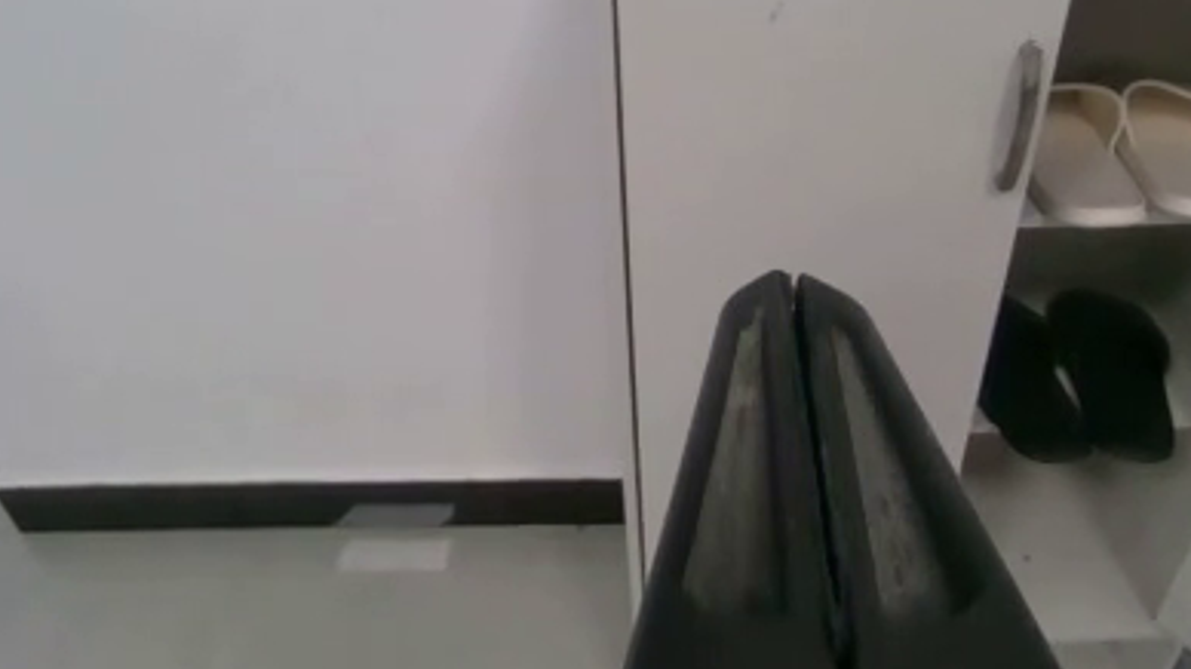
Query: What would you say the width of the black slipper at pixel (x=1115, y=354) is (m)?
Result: Probably around 0.084 m.
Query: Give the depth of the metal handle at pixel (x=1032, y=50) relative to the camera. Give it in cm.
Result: 51.7 cm or so.
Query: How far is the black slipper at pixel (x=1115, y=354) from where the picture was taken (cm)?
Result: 84.5 cm or so.
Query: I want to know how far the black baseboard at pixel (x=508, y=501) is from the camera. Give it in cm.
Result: It's 111.4 cm away.
